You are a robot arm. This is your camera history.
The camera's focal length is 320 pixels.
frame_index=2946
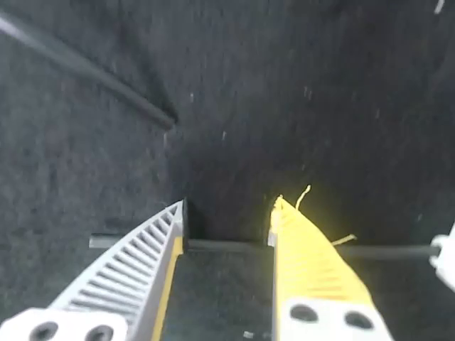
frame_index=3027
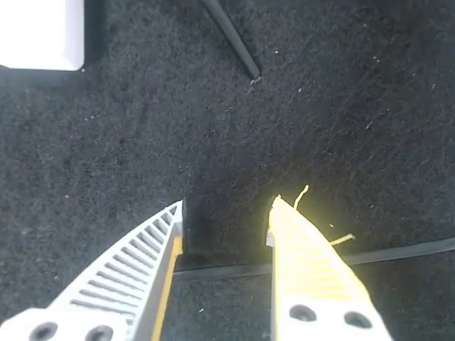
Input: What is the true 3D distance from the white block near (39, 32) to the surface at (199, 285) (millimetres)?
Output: Approximately 114 mm.
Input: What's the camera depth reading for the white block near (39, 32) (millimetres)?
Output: Approximately 110 mm.
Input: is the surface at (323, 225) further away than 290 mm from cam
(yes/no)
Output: No.
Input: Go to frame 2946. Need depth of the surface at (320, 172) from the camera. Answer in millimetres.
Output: Approximately 124 mm.
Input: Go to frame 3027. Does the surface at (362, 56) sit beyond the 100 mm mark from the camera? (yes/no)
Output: Yes.
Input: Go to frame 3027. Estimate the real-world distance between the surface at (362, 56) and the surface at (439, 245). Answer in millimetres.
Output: Approximately 90 mm.
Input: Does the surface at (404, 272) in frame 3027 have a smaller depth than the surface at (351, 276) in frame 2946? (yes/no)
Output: No.
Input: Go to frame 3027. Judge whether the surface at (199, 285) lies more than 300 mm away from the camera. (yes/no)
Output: No.
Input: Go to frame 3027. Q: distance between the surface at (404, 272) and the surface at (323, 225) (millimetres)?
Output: Approximately 43 mm.
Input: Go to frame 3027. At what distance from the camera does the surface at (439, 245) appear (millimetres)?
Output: Approximately 145 mm.
